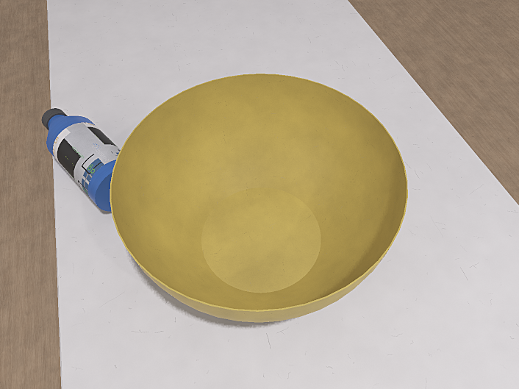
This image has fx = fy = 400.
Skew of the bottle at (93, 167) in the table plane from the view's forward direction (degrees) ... 42
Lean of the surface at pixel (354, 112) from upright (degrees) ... 3
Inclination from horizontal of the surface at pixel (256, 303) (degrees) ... 47
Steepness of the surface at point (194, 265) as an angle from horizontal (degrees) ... 45
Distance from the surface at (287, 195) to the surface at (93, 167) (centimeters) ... 22.0
